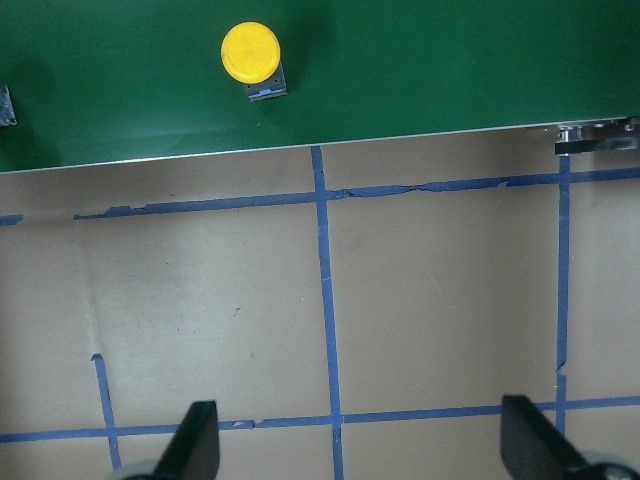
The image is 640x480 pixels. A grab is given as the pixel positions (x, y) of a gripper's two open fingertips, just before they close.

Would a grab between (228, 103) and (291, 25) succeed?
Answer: Yes

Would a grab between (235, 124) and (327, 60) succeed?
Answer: No

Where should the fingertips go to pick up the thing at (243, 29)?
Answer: [[223, 86], [291, 39]]

